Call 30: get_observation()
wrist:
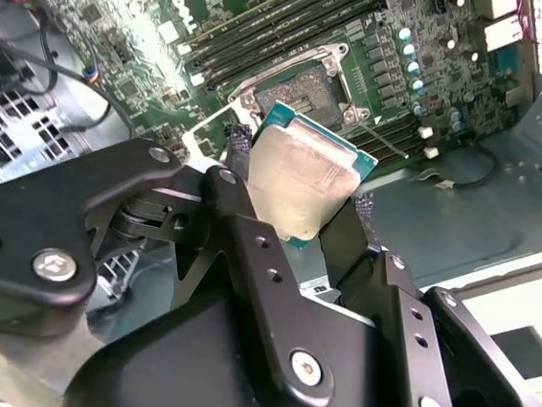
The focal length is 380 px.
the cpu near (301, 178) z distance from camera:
0.143m
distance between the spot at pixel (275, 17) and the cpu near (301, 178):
0.185m
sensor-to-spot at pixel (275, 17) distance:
0.279m
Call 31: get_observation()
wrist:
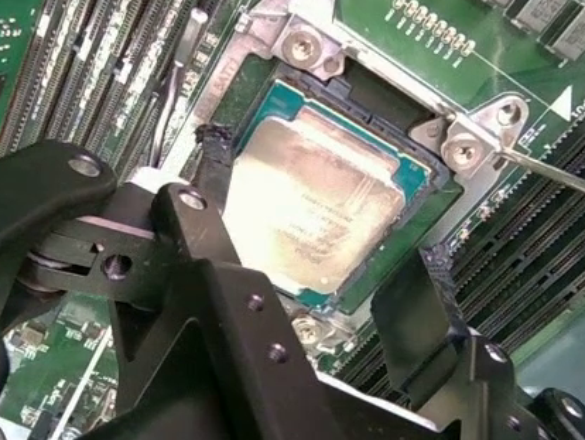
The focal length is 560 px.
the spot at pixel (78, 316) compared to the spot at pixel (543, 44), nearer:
The spot at pixel (543, 44)
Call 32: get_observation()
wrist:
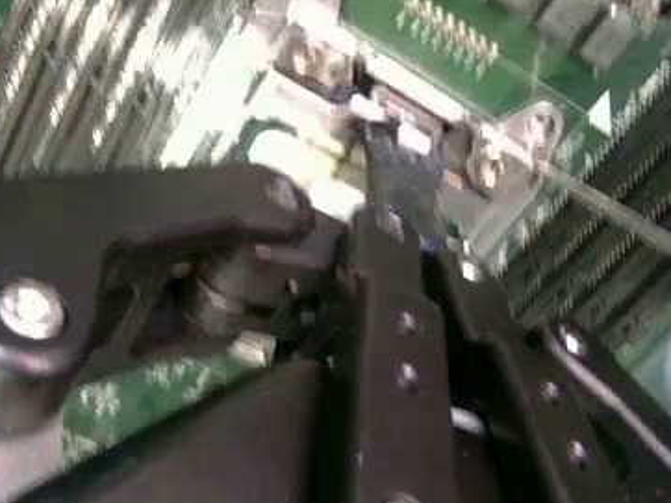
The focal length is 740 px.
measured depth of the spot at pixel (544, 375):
0.099m
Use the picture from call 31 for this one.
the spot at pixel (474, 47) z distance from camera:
0.132m
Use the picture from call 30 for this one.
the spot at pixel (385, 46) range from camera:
0.290m
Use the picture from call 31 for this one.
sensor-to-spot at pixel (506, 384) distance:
0.102m
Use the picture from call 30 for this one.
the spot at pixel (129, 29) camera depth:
0.288m
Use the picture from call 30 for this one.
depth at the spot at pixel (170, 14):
0.282m
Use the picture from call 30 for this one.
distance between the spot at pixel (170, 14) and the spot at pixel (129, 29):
0.034m
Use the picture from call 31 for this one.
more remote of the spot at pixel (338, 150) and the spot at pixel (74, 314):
The spot at pixel (74, 314)
